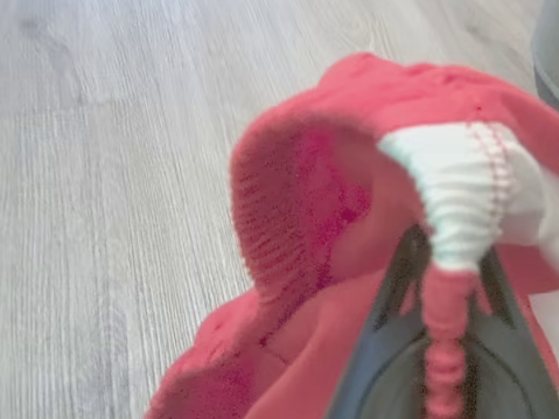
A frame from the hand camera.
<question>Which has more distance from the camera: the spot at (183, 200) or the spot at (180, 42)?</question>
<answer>the spot at (180, 42)</answer>
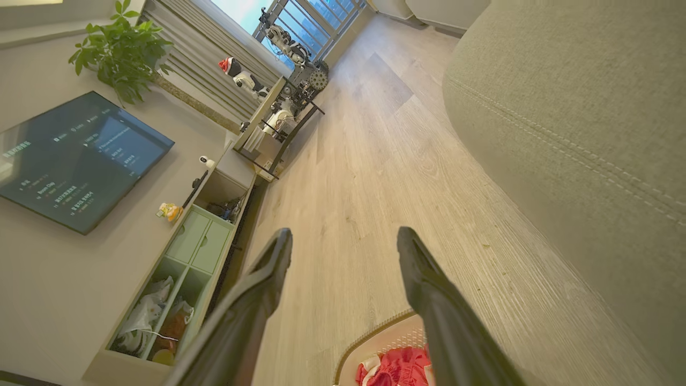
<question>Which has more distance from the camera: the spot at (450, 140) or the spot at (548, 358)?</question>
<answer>the spot at (450, 140)</answer>
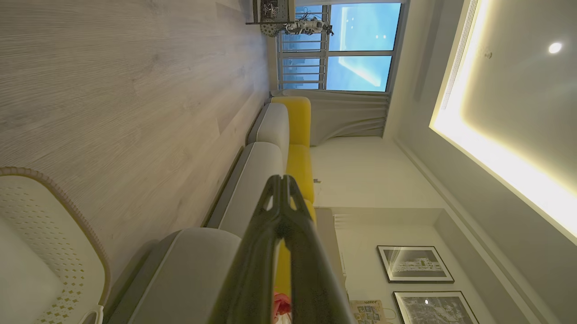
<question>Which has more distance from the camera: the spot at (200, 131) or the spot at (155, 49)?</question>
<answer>the spot at (200, 131)</answer>
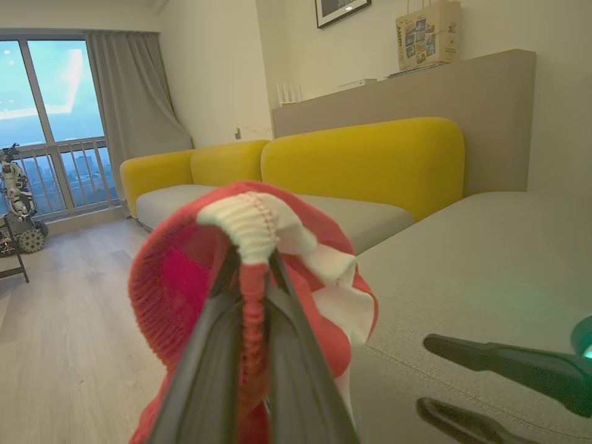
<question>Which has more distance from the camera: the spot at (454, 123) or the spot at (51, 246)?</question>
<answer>the spot at (51, 246)</answer>
